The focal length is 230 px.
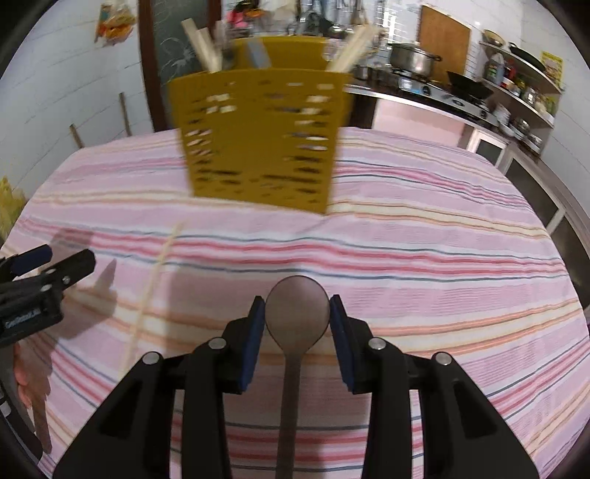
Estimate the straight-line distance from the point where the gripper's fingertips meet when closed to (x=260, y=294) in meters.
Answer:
0.036

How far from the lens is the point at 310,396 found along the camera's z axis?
0.111 m

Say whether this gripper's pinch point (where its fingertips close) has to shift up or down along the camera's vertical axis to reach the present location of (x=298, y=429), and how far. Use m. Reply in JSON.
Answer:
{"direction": "down", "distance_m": 0.070}

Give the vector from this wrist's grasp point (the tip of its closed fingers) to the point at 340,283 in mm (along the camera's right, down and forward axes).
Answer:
(32, -6, 34)

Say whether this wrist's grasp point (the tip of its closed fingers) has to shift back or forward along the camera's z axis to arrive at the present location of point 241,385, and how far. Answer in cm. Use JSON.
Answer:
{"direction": "back", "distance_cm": 6.7}

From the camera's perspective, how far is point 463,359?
11.9 cm

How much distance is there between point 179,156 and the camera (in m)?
0.286

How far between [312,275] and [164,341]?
118 mm

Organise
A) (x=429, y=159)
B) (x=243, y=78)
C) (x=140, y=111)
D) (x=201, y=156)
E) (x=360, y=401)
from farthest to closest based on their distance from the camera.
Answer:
(x=140, y=111) → (x=429, y=159) → (x=201, y=156) → (x=243, y=78) → (x=360, y=401)

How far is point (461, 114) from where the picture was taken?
0.797 meters

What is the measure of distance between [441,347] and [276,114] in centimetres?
21.7

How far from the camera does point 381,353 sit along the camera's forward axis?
6.9cm

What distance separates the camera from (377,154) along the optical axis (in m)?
0.295

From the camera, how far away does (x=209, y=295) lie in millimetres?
153

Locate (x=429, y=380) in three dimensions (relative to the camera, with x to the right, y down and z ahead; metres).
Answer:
(0.046, 0.048, 0.057)

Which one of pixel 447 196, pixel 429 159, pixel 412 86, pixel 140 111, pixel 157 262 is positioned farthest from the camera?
pixel 140 111

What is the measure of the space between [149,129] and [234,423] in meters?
1.958

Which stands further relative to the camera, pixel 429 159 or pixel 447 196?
pixel 429 159

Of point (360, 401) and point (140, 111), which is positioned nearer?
point (360, 401)

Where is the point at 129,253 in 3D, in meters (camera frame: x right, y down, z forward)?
(-0.158, 0.011, 0.174)

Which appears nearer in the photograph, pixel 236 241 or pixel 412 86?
pixel 236 241

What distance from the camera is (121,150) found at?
316 mm

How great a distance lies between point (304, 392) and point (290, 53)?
285 millimetres

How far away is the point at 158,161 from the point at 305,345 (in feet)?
1.056

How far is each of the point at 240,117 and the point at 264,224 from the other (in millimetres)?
97

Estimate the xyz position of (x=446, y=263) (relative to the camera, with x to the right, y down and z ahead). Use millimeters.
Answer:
(140, 20, 177)

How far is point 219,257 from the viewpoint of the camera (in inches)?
6.90
